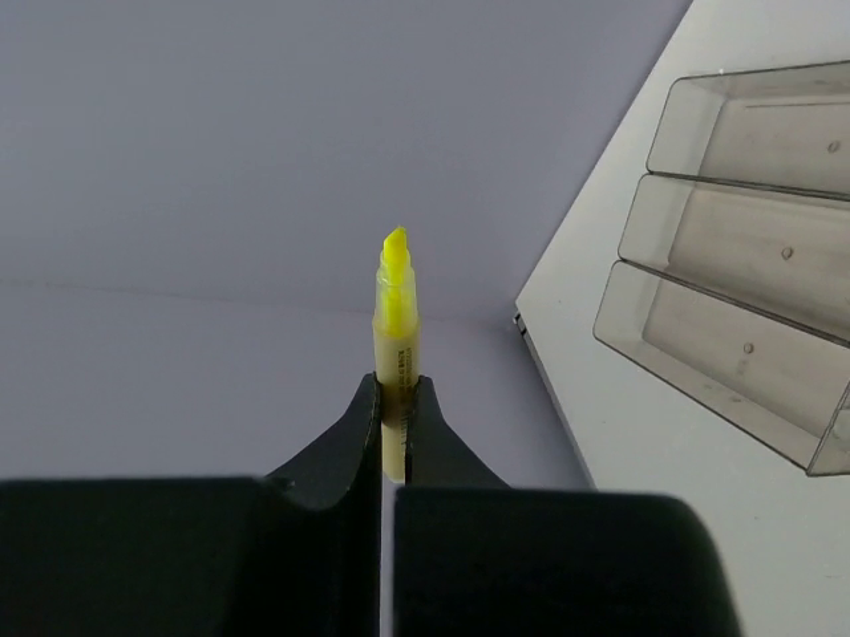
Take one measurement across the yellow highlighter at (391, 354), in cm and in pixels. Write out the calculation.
Physical span ≈ 1.0 cm
Endpoints: (375, 354), (417, 354)
Span in pixels = 417 − 375 = 42 px
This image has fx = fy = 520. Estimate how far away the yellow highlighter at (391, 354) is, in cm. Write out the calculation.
Depth = focal length × physical span ÷ span in pixels = 520 × 1.0 ÷ 42 = 12.4 cm
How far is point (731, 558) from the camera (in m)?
0.41
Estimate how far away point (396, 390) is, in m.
0.13
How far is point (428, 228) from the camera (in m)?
0.64
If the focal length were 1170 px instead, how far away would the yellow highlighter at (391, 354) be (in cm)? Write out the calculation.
Depth = focal length × physical span ÷ span in pixels = 1170 × 1.0 ÷ 42 = 27.9 cm
